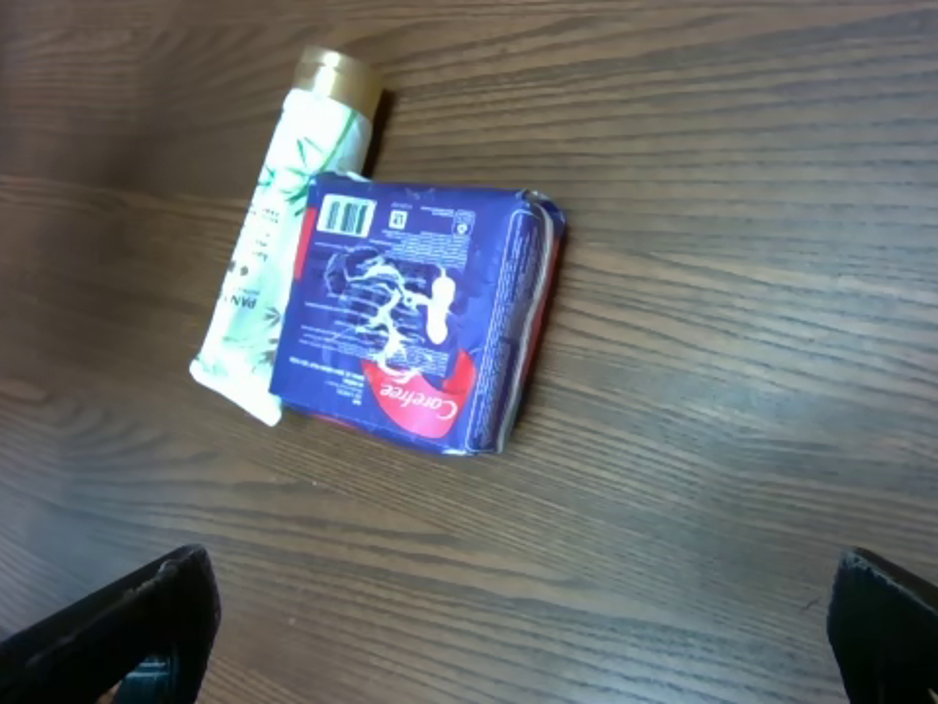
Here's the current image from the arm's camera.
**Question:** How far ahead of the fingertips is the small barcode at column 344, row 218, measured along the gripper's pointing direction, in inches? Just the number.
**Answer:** 9.3

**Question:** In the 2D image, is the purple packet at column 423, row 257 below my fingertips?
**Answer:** no

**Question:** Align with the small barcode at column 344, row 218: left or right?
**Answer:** left

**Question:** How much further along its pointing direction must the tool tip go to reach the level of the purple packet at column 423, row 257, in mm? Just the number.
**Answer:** 209

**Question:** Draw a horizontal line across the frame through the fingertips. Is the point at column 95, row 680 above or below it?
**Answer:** below

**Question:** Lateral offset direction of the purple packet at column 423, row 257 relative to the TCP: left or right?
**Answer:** left

